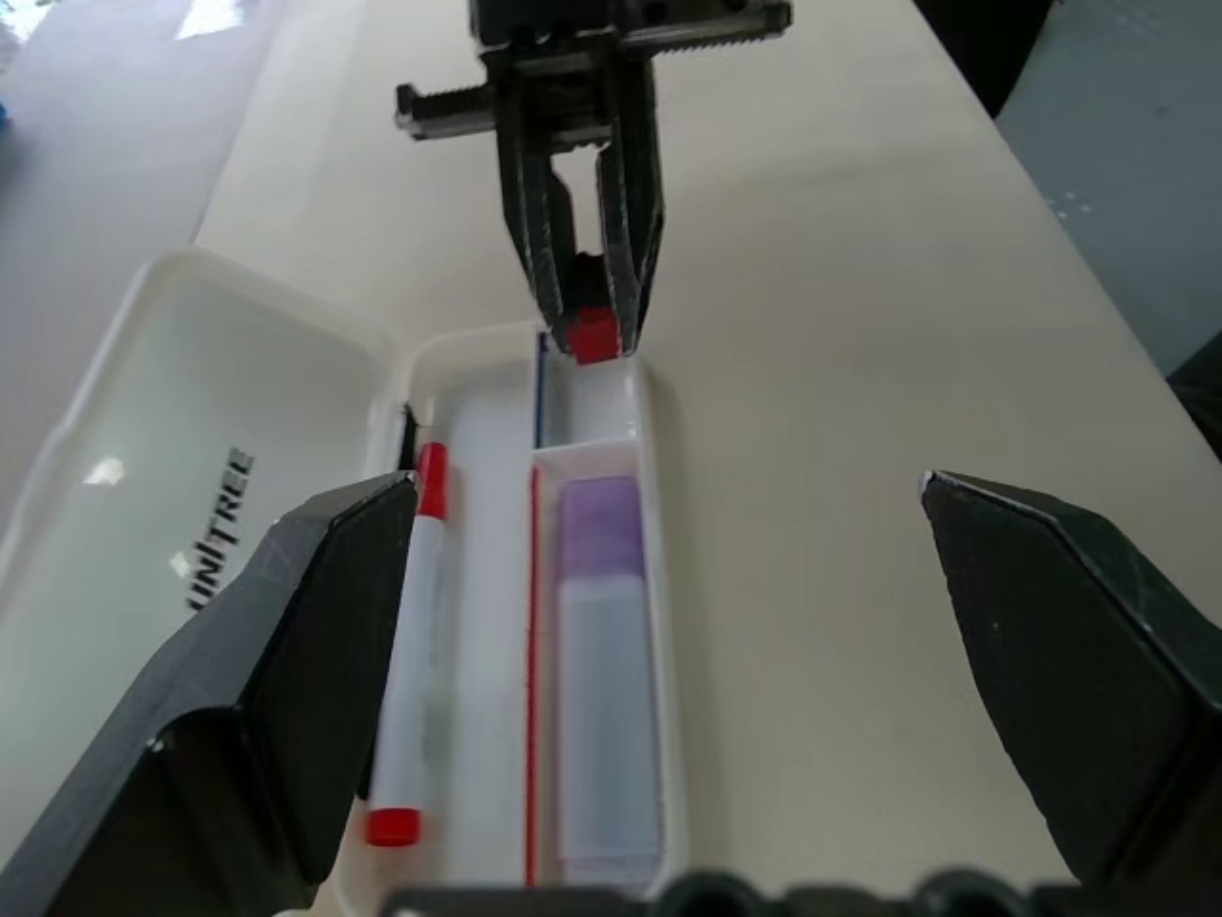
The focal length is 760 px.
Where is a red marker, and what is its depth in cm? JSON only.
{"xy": [396, 788], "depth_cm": 19.9}
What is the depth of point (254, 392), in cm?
24.3
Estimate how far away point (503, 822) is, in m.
0.197
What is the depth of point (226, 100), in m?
0.479
